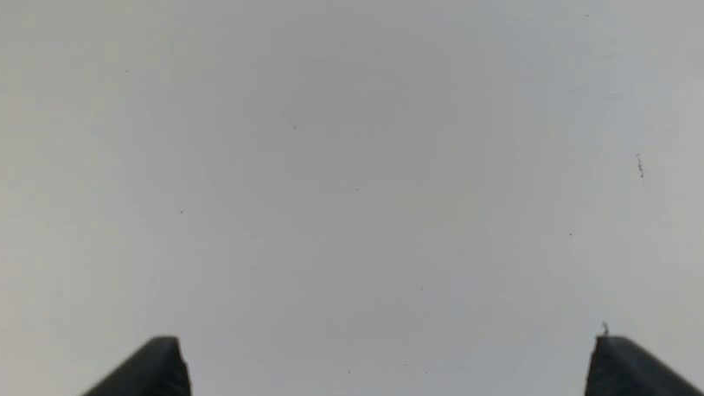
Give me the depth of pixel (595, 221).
32.6 cm.
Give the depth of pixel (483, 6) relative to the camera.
46.6 cm.
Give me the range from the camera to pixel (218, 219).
34.1 cm.
